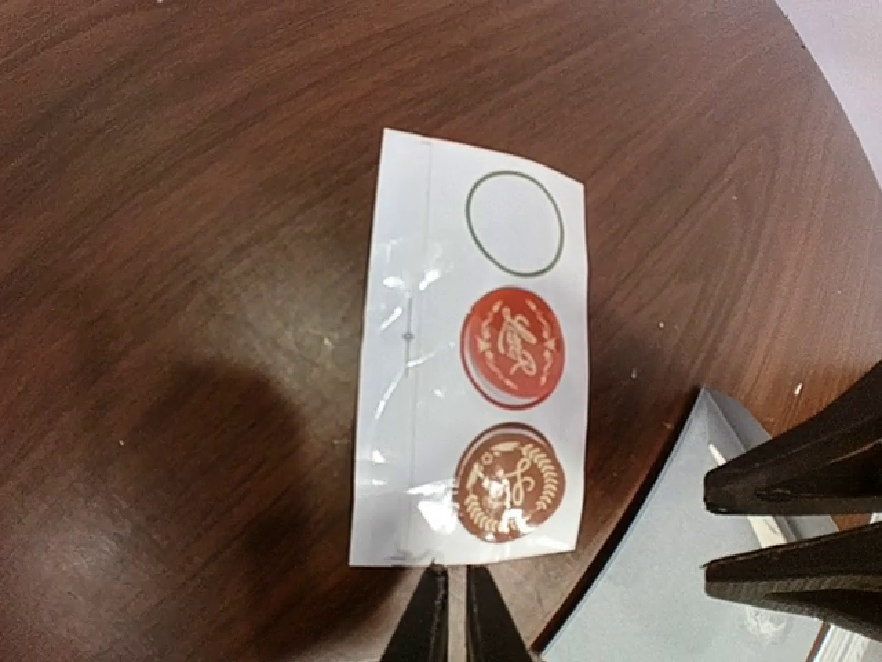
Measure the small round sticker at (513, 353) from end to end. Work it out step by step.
Physical span ≈ 3.3 cm
Edges: (497, 289), (527, 407)
Apparent span = √((527 − 497)² + (407 − 289)²) = 122 px
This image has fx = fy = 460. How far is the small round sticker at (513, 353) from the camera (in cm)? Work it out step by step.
Depth = focal length × physical span ÷ apparent span = 460 × 3.3 ÷ 122 = 12.4 cm
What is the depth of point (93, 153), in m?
0.09
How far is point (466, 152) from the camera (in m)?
0.13
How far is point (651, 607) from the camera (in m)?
0.14
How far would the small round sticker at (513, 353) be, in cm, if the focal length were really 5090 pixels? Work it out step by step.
Depth = focal length × physical span ÷ apparent span = 5090 × 3.3 ÷ 122 = 137.7 cm
